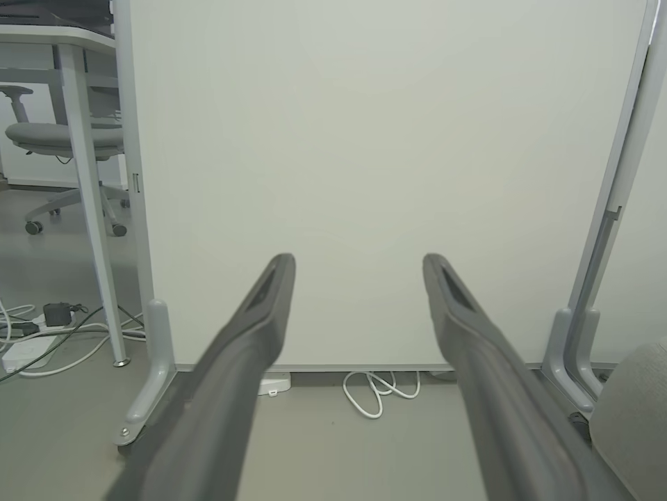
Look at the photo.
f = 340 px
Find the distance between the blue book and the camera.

I don't see a blue book.

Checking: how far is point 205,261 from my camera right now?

743 mm

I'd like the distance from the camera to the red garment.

I don't see any red garment in this image.

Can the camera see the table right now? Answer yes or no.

yes

